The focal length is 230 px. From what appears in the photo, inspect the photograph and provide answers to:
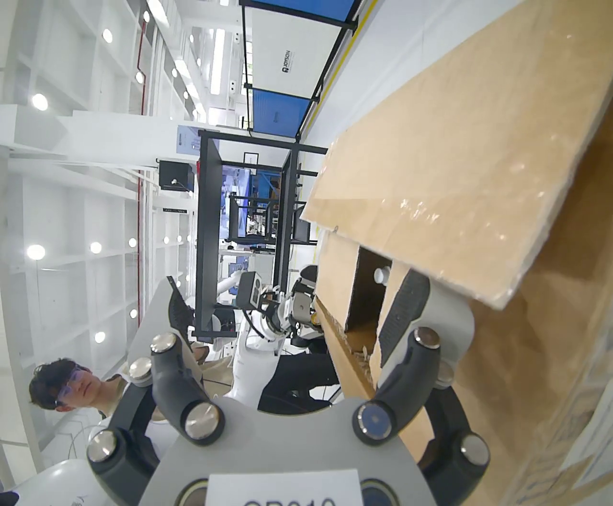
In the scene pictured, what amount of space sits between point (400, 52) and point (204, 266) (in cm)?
184.9

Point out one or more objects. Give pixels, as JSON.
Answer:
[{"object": "white cap", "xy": [381, 274]}]

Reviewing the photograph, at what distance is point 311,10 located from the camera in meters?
1.986

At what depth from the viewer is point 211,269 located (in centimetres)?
101.5

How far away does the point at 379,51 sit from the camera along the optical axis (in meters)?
1.735

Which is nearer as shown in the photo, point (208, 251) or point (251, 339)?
point (251, 339)

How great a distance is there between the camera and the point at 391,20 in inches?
61.19

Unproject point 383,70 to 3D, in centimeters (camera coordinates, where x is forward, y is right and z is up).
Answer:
(165.6, 65.8, 137.5)

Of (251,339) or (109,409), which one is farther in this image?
(109,409)

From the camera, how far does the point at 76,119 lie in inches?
119.91

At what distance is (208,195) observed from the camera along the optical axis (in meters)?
0.921

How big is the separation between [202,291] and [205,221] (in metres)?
0.264

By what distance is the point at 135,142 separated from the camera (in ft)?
10.558

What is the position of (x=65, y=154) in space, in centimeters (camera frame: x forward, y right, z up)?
(305.1, -322.2, 138.6)

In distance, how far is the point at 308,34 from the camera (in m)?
2.247

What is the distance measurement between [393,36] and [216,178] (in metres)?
1.696

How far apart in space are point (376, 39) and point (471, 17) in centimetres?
112.3
